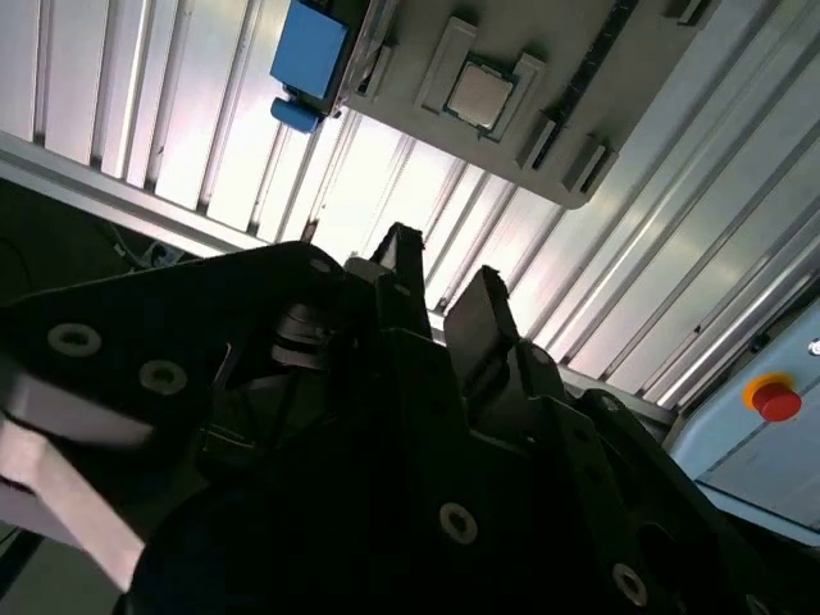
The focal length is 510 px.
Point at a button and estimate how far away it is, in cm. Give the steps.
Pixel: (775, 400)
Edges: (768, 385), (785, 419)
Span in pixels = sqrt((785 - 768)^2 + (419 - 385)^2) = 38 px
Actual span: about 2.8 cm
Depth = focal length * actual span / span in pixels = 510 * 2.8 / 38 = 37.6 cm
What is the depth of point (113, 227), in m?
1.307
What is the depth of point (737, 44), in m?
0.308
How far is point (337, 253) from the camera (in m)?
0.397
